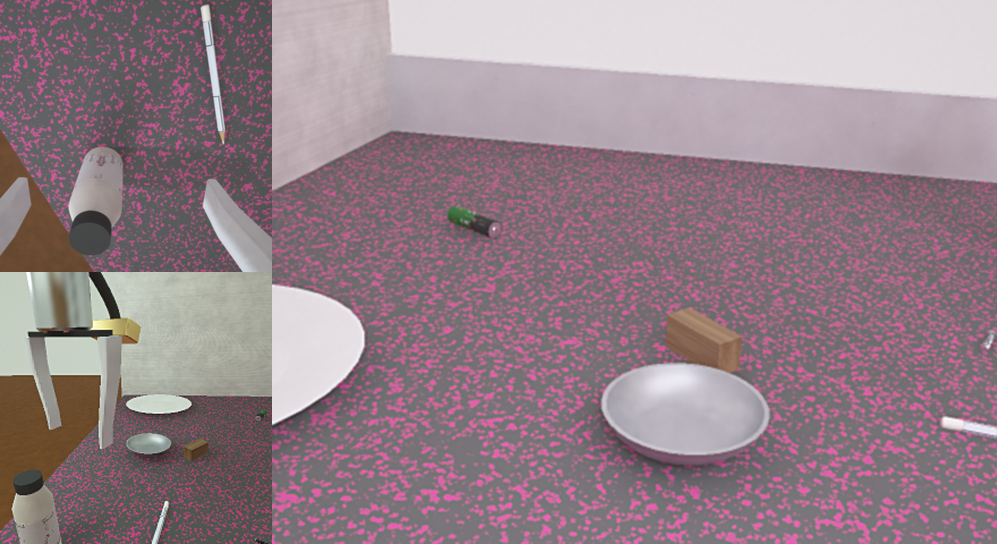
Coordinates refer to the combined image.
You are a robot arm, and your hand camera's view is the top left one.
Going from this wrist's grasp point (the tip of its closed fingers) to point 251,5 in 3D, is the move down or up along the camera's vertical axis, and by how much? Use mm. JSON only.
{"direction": "up", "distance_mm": 145}

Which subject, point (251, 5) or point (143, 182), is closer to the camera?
point (251, 5)

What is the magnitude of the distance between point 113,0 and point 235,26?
11.4 centimetres

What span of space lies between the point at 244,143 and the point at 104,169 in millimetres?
156

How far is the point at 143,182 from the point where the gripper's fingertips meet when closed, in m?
0.17

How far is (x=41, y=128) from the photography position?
0.26 metres

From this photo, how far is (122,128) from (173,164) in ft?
0.23

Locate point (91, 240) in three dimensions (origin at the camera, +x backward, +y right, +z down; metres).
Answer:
(-0.178, -0.032, 0.075)

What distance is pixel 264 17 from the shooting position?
0.23 meters

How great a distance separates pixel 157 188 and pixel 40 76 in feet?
0.58

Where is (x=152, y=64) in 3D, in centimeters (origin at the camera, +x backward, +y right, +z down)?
(-24.5, 1.5, -6.9)

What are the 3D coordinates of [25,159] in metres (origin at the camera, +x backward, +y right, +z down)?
(-0.277, -0.124, 0.026)

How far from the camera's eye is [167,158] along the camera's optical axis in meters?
0.28

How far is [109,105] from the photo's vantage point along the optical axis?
10.17 inches

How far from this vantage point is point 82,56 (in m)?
0.24

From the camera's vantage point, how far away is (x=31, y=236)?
3.519ft

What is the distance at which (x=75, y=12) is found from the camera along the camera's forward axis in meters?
0.23

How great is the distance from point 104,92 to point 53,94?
0.172 ft

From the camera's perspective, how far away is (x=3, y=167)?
94.6 cm

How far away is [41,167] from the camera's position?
0.924 ft

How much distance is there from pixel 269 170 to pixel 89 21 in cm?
24.9
